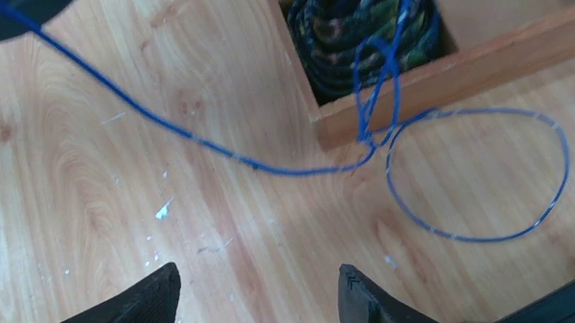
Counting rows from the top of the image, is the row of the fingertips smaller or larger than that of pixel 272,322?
Smaller
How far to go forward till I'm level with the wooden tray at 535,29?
About 13.4 cm
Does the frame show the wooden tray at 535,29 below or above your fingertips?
Above
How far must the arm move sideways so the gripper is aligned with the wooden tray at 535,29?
14.1 cm right
